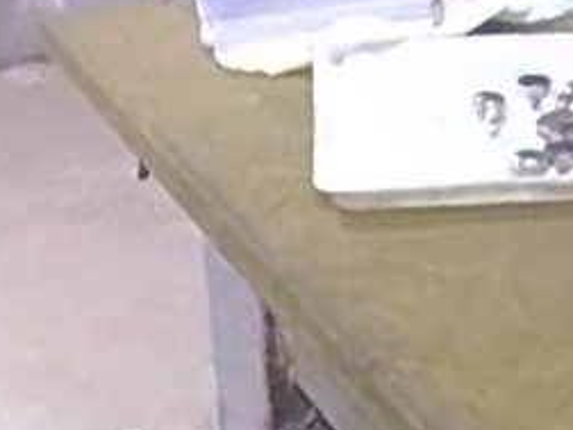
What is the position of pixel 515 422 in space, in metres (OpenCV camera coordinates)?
(0.050, 0.045, 0.328)

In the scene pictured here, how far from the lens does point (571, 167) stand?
431 mm

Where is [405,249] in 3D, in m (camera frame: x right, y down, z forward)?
(0.033, 0.009, 0.411)

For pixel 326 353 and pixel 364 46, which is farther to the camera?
pixel 364 46

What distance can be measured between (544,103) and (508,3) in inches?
3.88

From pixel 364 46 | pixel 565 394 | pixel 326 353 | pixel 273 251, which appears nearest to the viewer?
pixel 565 394

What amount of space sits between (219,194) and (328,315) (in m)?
0.090

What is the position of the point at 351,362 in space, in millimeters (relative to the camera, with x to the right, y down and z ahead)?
(16, 36, 364)

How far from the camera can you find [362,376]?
0.357 m

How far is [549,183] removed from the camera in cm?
43.4

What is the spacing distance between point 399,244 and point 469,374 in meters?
0.073

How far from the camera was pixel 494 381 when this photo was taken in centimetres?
34.5

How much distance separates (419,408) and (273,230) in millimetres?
111

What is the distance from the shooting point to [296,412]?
65.7cm

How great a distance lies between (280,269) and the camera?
0.409 meters

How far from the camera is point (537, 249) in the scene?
0.405 m

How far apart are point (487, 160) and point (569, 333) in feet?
0.350

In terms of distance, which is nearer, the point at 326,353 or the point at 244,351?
the point at 326,353

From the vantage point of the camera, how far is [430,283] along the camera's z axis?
0.391m

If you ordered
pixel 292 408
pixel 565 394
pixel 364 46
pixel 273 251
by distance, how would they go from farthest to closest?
1. pixel 292 408
2. pixel 364 46
3. pixel 273 251
4. pixel 565 394

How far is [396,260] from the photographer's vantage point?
15.97 inches

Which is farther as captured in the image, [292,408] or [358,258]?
[292,408]

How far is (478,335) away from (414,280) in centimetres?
3.5
